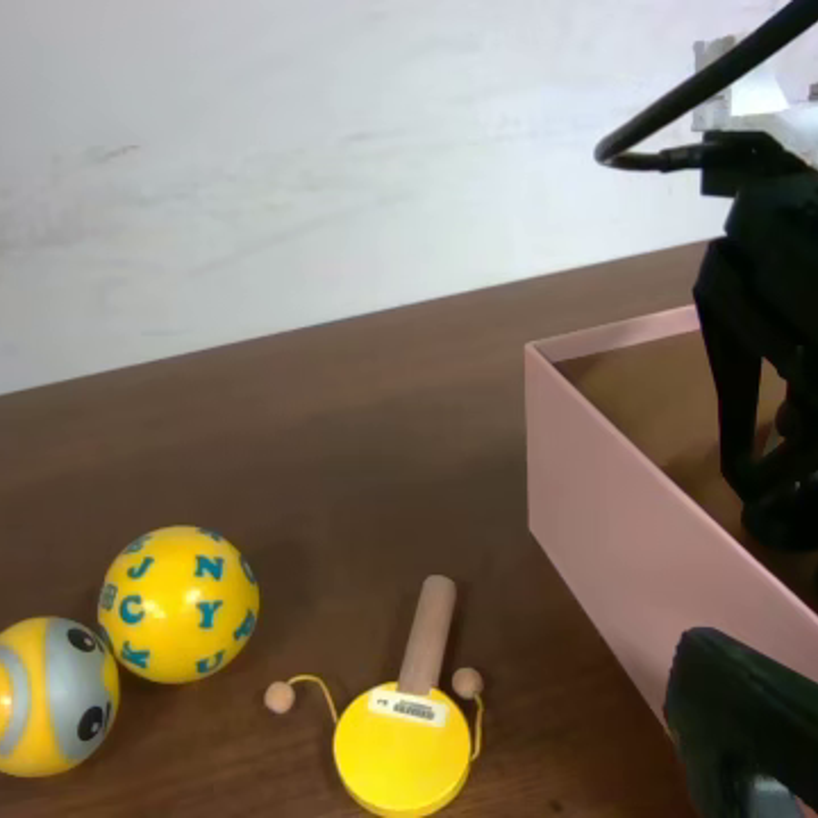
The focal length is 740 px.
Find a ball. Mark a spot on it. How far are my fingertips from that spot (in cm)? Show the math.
Where the fingertips would meet: at (318, 672), depth ≈ 9.5 cm
Ball: at (178, 591), depth ≈ 28.1 cm
Ahead = object depth − fingertip depth = 28.1 − 9.5 = 18.6 cm
Right of the fingertips ≈ -5.5 cm
Down from the fingertips ≈ 3.5 cm
Total distance = √(ahead² + right² + down²) = √(18.6² + (-5.5)² + 3.5²) = 19.7 cm
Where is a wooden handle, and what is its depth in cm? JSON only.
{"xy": [437, 601], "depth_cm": 31.3}
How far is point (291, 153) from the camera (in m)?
0.558
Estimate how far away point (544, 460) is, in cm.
32.4
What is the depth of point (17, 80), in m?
0.501
